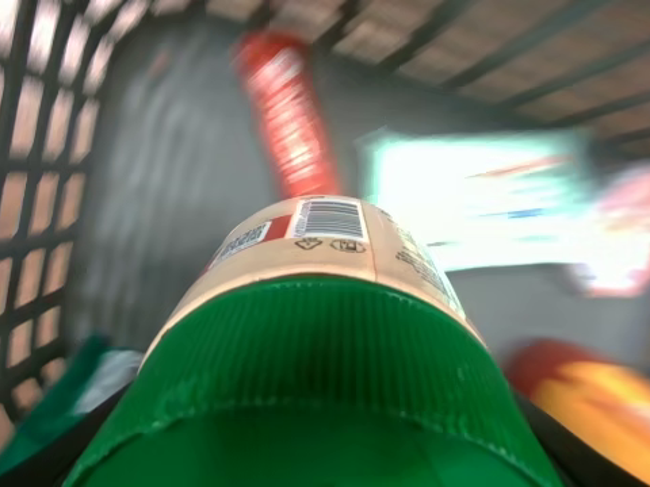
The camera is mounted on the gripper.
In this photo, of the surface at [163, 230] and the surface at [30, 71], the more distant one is the surface at [163, 230].
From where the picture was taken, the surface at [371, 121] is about 0.25 m away.
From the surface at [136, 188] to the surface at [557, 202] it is 0.24 m.
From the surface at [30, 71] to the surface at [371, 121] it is 0.16 m.
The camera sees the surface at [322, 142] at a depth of 0.25 m.
